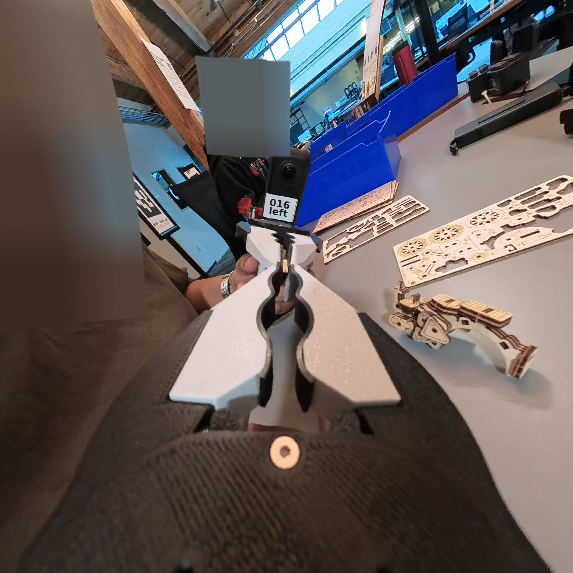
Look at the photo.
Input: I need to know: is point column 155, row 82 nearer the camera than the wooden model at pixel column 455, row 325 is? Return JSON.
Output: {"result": false}
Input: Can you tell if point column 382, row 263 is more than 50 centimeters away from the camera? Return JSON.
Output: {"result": false}
